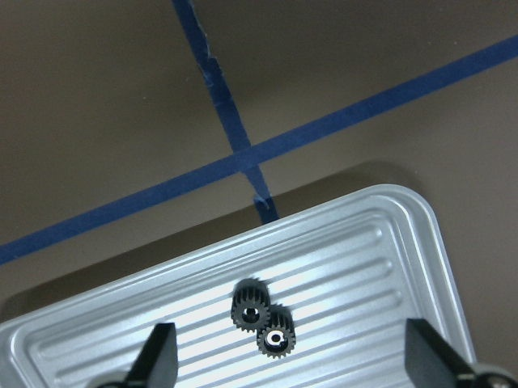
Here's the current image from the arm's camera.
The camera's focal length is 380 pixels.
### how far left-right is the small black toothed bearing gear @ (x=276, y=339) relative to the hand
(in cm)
left by 0.3

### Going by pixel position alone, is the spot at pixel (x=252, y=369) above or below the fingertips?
below

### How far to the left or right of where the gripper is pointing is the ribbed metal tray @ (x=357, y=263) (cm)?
right by 4.1

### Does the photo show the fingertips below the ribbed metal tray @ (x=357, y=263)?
yes

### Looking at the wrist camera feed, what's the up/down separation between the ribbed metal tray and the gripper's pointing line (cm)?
up by 1.4

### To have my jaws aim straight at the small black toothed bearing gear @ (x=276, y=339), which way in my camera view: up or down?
down

